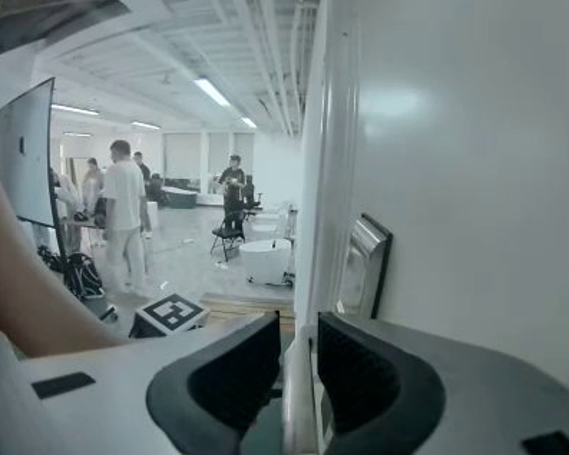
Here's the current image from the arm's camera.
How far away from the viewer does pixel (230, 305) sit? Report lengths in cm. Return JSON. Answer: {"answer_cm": 219.2}
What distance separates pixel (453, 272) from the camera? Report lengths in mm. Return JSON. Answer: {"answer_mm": 81}
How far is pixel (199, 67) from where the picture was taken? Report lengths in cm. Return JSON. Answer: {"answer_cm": 235.6}
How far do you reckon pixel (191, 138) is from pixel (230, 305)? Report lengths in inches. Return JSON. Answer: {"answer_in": 132.4}
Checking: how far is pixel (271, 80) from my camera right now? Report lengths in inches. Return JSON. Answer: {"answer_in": 90.0}
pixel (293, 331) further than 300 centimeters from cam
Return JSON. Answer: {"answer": false}
